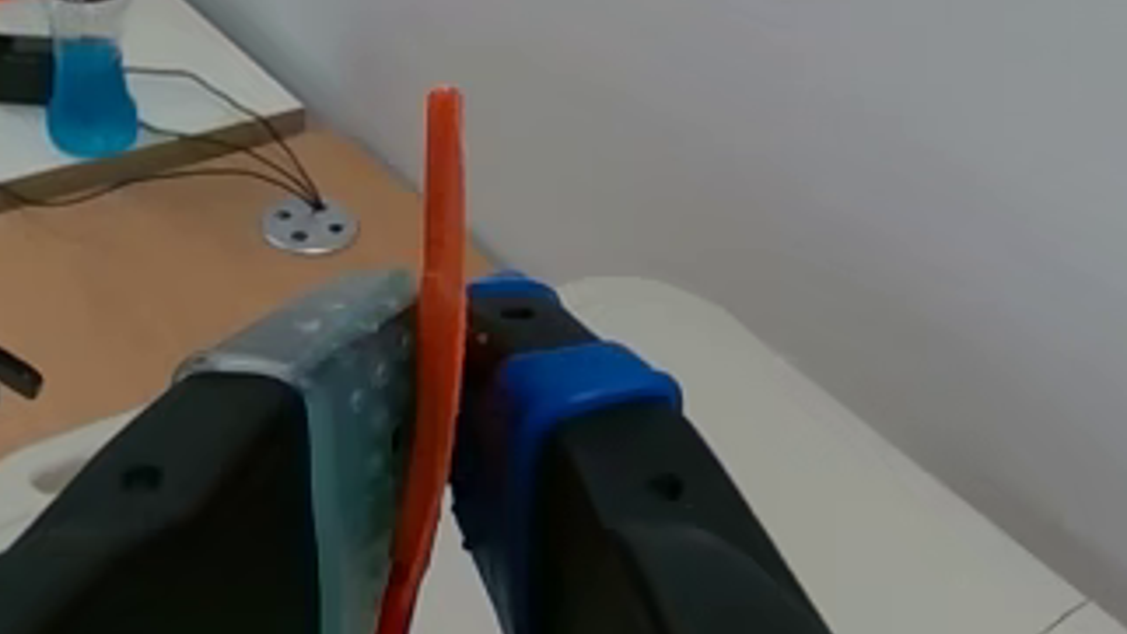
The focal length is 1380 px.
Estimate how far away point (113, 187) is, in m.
1.059
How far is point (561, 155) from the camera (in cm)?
95.9
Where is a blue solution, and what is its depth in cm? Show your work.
Pixel: (92, 110)
Opposite edges: (92, 40), (92, 155)
Apparent span = 155 - 40 = 115 px
Actual span ≈ 8.9 cm
Distance from the camera = focal length * actual span / apparent span = 1380 * 8.9 / 115 = 106.8 cm
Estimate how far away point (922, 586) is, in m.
0.554
